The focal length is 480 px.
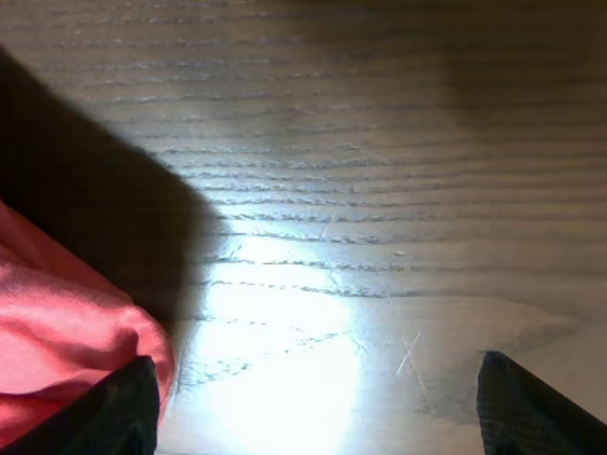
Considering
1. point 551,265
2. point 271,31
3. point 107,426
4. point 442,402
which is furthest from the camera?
point 442,402

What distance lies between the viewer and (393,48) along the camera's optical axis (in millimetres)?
136

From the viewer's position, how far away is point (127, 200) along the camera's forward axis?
0.509 feet

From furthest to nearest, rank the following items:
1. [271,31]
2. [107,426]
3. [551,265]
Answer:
[551,265]
[271,31]
[107,426]

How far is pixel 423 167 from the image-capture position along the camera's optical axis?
0.486 feet

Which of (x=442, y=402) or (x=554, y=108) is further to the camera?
(x=442, y=402)

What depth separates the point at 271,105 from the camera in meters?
0.14

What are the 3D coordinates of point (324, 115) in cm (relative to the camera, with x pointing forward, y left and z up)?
(14.3, -0.6, 3.4)

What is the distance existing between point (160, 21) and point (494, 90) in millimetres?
99

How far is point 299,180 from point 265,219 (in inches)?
0.67

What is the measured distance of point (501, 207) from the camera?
0.499 ft

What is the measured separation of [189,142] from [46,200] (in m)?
0.05

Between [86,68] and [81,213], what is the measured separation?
4.6 centimetres

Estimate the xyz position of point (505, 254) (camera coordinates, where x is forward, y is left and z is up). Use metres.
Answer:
(0.158, -0.067, -0.009)

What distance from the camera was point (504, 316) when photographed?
0.17 meters

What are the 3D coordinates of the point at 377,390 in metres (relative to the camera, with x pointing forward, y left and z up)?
(0.179, -0.028, -0.061)

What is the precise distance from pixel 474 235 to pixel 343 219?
0.04m

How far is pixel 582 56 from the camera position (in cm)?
13.5

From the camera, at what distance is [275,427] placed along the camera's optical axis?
0.19m

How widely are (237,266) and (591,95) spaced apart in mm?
122

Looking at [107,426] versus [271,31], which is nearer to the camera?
[107,426]

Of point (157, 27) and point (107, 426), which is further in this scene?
point (157, 27)

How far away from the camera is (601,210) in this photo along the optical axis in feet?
0.50
